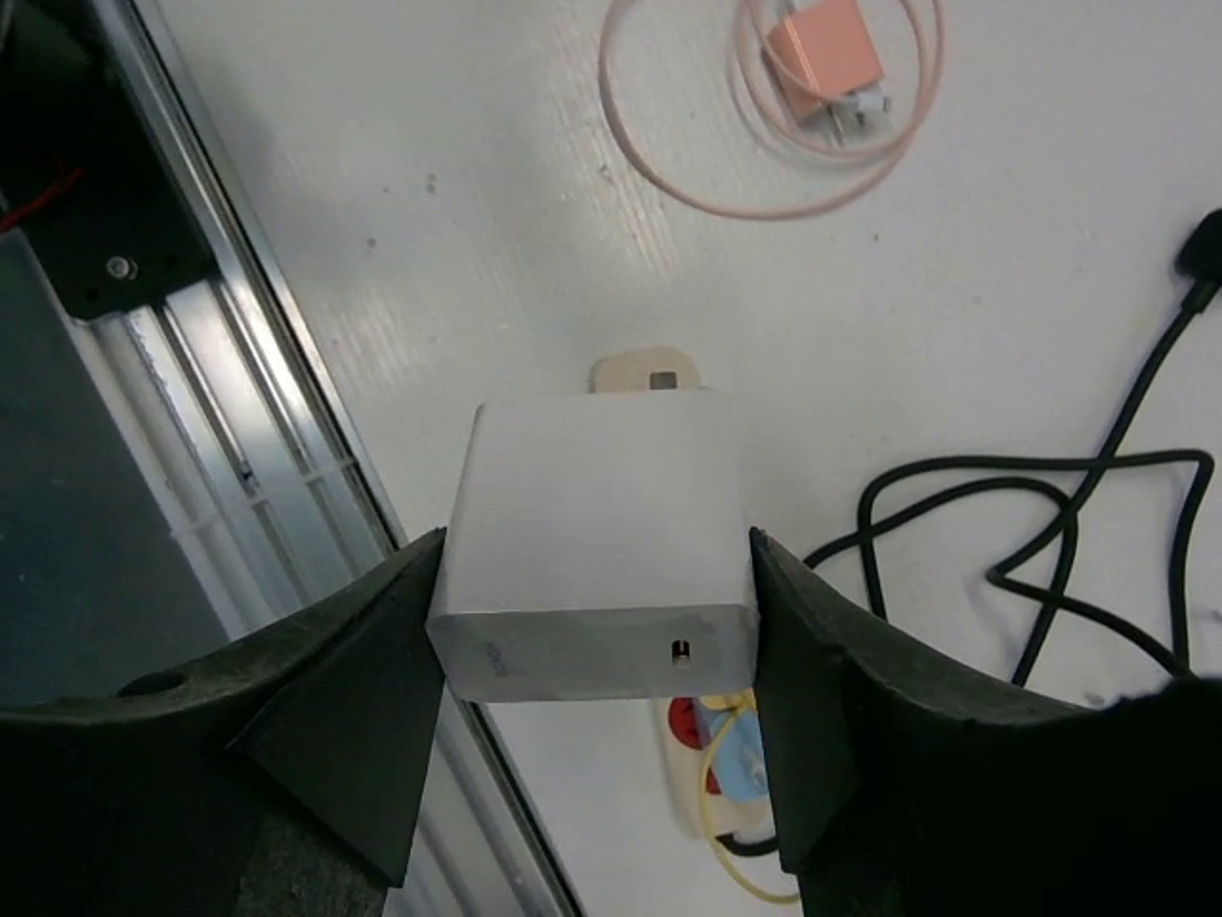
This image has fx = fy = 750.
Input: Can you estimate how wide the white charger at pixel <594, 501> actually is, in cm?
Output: Close to 5 centimeters.
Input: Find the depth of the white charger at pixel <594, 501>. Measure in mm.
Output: Estimated at 136 millimeters.
